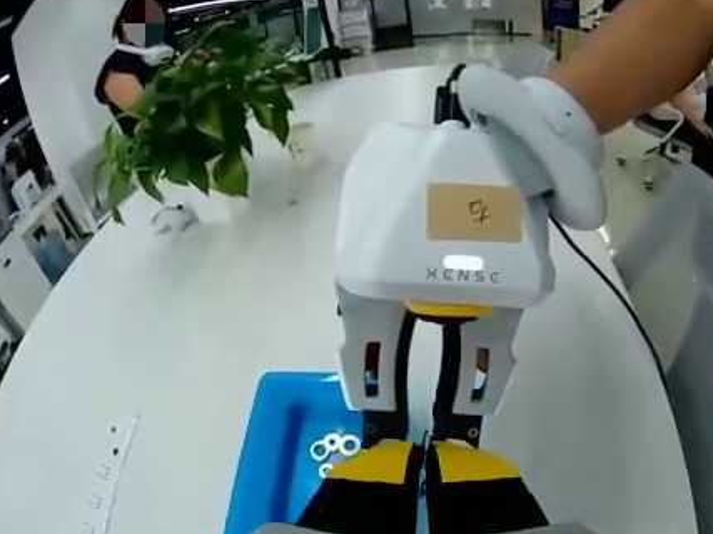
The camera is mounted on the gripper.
Need to know the nearer one: the spot at <610, 419> or the spot at <252, 244>.
=> The spot at <610, 419>.
Need to know the nearer one: the spot at <278, 9> or the spot at <675, 292>.
=> The spot at <675, 292>.
Need to know the nearer one: the spot at <309, 0> or the spot at <156, 391>.
=> The spot at <156, 391>.
Can you tell if the spot at <424, 49> is more than 300 inches away from the camera? (Y/N)
=> N.
Taking depth into account, what's the distance between the spot at <278, 9> and the spot at <309, 0>? Roughly is fine. Don't use digits.
=> One hundred eighty-two inches.
